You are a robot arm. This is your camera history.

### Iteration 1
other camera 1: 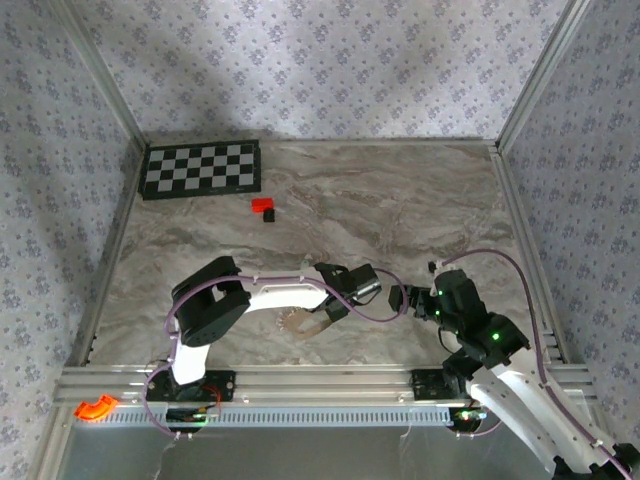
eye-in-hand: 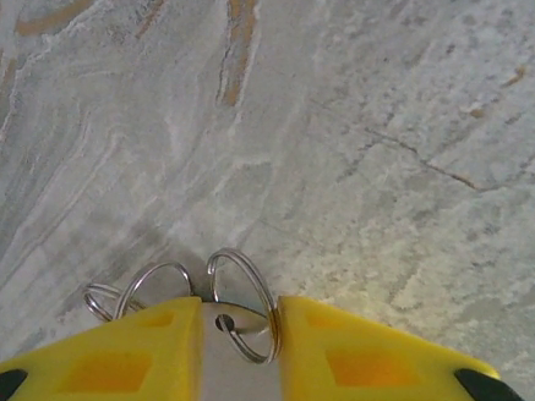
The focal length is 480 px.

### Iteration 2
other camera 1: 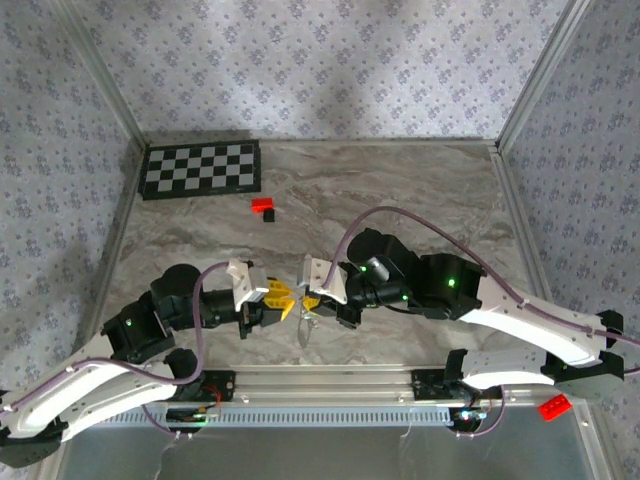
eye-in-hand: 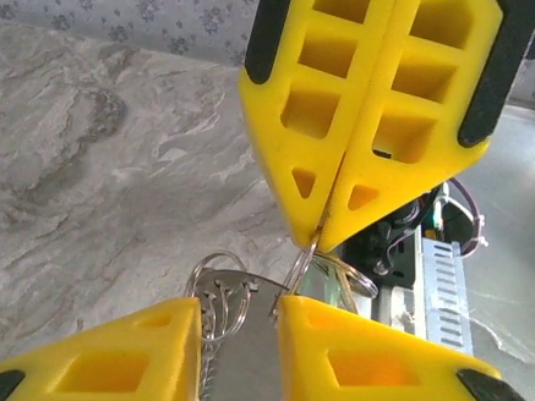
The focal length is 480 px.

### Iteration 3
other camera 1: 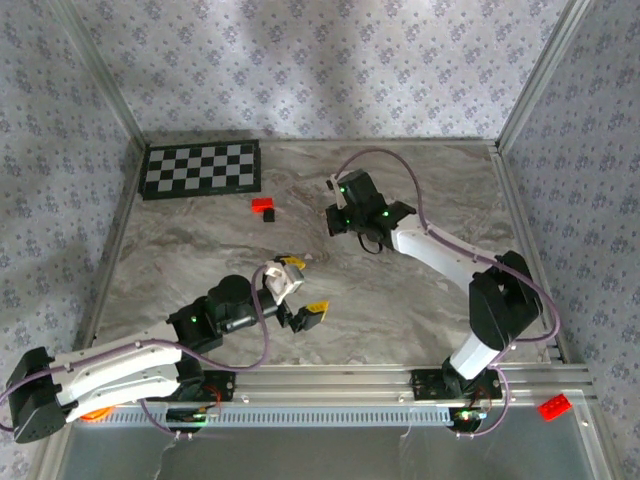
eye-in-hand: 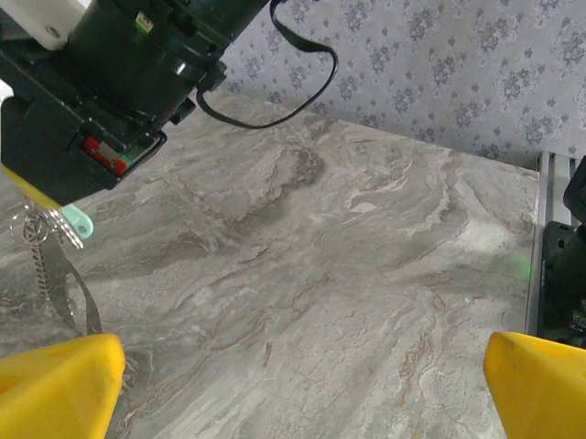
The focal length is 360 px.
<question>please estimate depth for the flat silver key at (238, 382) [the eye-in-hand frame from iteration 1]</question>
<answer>10.5 cm.</answer>
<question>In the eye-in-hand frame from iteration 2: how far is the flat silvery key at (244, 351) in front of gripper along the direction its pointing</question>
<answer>21.5 cm.</answer>
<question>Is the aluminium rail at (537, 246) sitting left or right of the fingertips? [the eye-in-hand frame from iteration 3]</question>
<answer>Right.</answer>
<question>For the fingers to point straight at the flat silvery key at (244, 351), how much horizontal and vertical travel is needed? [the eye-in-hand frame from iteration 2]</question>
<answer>Right 0.7 cm / down 25.4 cm.</answer>
